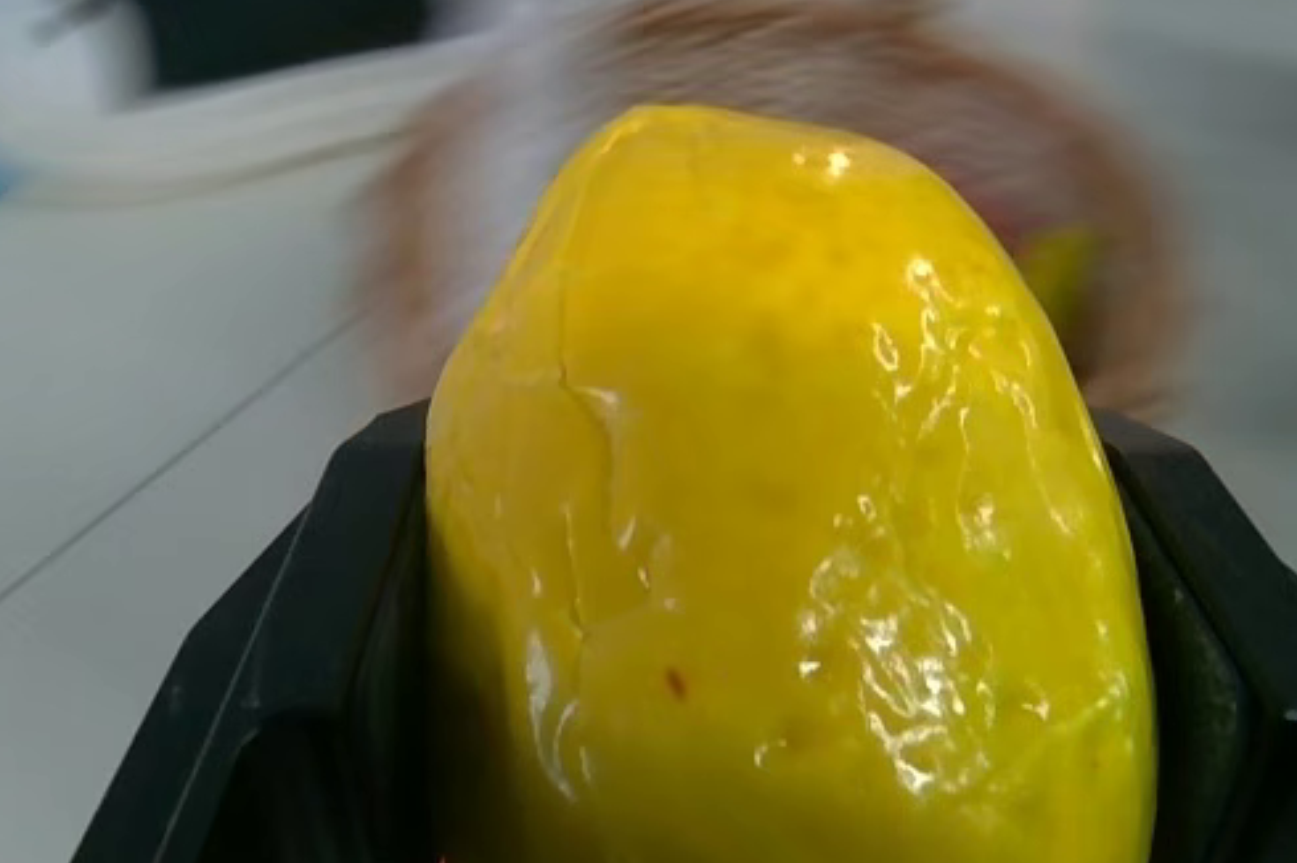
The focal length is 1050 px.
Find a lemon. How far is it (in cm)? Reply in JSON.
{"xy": [792, 663], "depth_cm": 5.7}
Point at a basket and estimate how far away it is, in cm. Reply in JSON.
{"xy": [840, 64], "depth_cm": 31.5}
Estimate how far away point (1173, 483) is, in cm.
7.3
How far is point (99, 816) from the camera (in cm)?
5.7
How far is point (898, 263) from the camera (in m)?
0.069
